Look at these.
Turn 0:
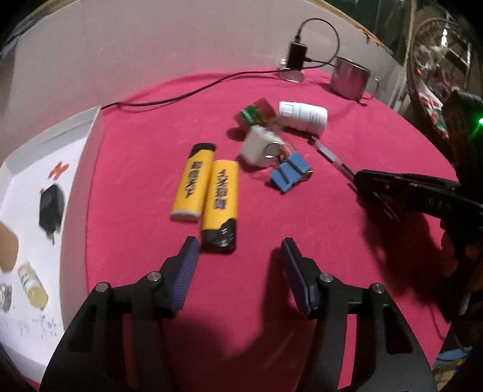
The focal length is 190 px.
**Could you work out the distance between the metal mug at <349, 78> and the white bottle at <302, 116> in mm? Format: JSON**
{"value_mm": 258}

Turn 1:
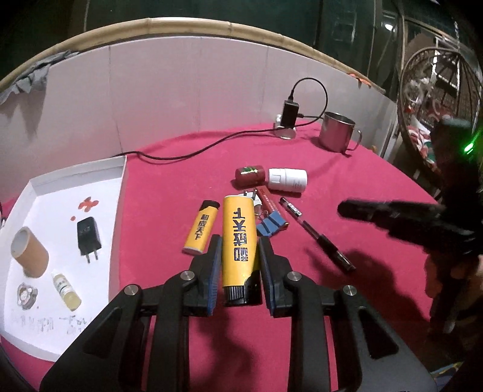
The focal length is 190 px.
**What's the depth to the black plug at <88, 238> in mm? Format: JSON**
{"value_mm": 162}

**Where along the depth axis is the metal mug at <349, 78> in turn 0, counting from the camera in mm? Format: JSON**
{"value_mm": 290}

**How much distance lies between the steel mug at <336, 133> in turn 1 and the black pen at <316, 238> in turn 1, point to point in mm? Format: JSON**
{"value_mm": 317}

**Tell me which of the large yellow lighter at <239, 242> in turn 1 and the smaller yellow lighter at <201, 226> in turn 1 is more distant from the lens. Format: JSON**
{"value": "smaller yellow lighter"}

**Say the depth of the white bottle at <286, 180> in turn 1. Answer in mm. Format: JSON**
{"value_mm": 270}

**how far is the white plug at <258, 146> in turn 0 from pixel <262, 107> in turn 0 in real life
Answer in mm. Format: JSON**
{"value_mm": 54}

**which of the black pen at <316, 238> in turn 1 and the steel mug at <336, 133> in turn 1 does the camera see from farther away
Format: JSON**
{"value": "steel mug"}

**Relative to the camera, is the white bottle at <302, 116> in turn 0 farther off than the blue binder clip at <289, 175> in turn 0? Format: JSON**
{"value": true}

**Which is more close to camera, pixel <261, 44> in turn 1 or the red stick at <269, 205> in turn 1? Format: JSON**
{"value": "red stick at <269, 205> in turn 1"}

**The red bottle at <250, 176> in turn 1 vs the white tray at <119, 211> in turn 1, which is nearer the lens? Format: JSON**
{"value": "white tray"}

